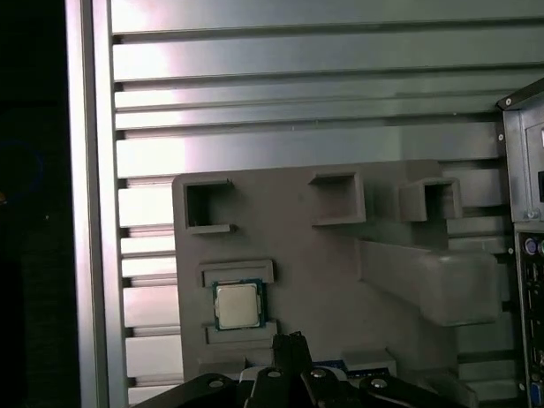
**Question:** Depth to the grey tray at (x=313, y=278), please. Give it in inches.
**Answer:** about 10.8 inches

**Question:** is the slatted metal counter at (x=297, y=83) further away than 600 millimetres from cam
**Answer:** no

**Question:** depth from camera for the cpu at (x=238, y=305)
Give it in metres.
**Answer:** about 0.259 metres

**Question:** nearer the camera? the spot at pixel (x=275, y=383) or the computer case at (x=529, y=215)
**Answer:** the spot at pixel (x=275, y=383)

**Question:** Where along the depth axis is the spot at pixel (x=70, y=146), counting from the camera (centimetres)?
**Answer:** about 28.5 centimetres

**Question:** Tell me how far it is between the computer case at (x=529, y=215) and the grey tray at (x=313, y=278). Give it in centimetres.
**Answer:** about 17.8 centimetres

